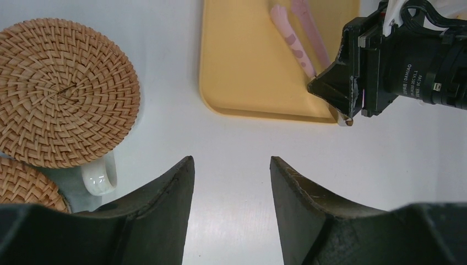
Turning the picture 90 degrees anticlockwise into portrait, which half would hold the white mug, the bottom or top? -> bottom
Which sideways direction, left or right, would bring the gripper nearer to the white mug as the camera sees it? -> left
